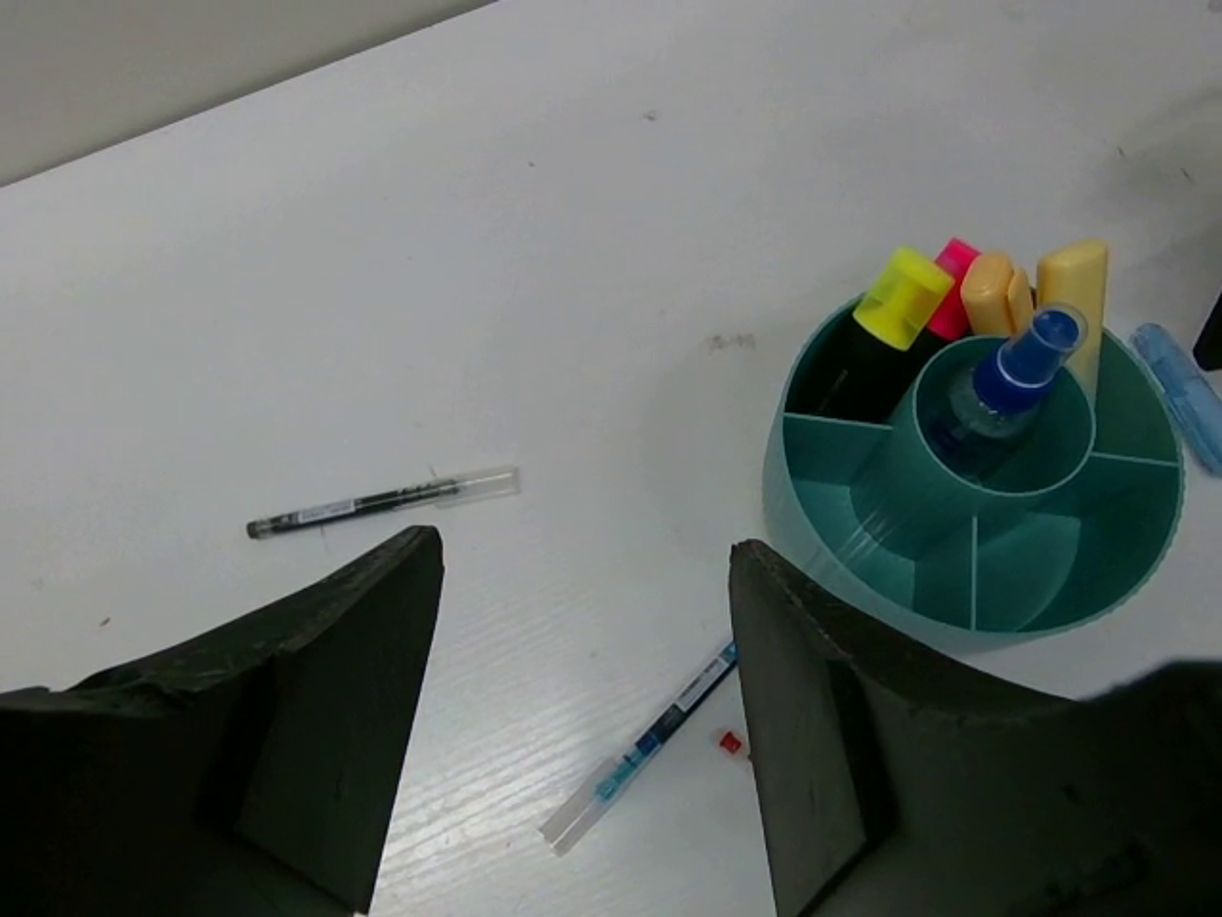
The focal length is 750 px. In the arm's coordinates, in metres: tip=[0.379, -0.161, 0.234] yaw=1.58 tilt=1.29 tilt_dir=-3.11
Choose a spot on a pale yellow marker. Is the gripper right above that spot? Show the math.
Pale yellow marker: pixel (986, 281)
Where the gripper would land: (626, 685)
Offset right in the image ≈ 0.134 m
Offset up in the image ≈ 0.123 m
Image right, in the arm's axes = (cos(yaw), sin(yaw)) = (cos(1.58), sin(1.58)) = (-0.009, 1.000)
Image up, in the arm's axes = (-sin(yaw), cos(yaw)) = (-1.000, -0.009)
Move = offset right × image right + offset up × image up = 0.134 × (-0.009, 1.000) + 0.123 × (-1.000, -0.009) = (-0.124, 0.133) m
Target = tip + move = (0.379, -0.161) + (-0.124, 0.133) = (0.255, -0.028) m
Distance to move = √((-0.124)² + 0.133²) = 0.182 m
Lined up (within 0.02 m)? 0.182 ≥ 0.02, so no
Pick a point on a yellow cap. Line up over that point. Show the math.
Yellow cap: pixel (909, 287)
Where the gripper would land: (626, 685)
Offset right in the image ≈ 0.114 m
Offset up in the image ≈ 0.134 m
Image right, in the arm's axes = (cos(yaw), sin(yaw)) = (cos(1.58), sin(1.58)) = (-0.009, 1.000)
Image up, in the arm's axes = (-sin(yaw), cos(yaw)) = (-1.000, -0.009)
Move = offset right × image right + offset up × image up = 0.114 × (-0.009, 1.000) + 0.134 × (-1.000, -0.009) = (-0.135, 0.113) m
Target = tip + move = (0.379, -0.161) + (-0.135, 0.113) = (0.244, -0.048) m
Distance to move = √((-0.135)² + 0.113²) = 0.176 m
Lined up before moving (within 0.02 m)? 0.176 ≥ 0.02, so no
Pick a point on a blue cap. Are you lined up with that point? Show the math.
Blue cap: pixel (1012, 381)
Where the gripper would land: (626, 685)
Offset right in the image ≈ 0.134 m
Offset up in the image ≈ 0.081 m
Image right, in the arm's axes = (cos(yaw), sin(yaw)) = (cos(1.58), sin(1.58)) = (-0.009, 1.000)
Image up, in the arm's axes = (-sin(yaw), cos(yaw)) = (-1.000, -0.009)
Move = offset right × image right + offset up × image up = 0.134 × (-0.009, 1.000) + 0.081 × (-1.000, -0.009) = (-0.082, 0.133) m
Target = tip + move = (0.379, -0.161) + (-0.082, 0.133) = (0.297, -0.028) m
Distance to move = √((-0.082)² + 0.133²) = 0.156 m
Lined up (within 0.02 m)? 0.156 ≥ 0.02, so no
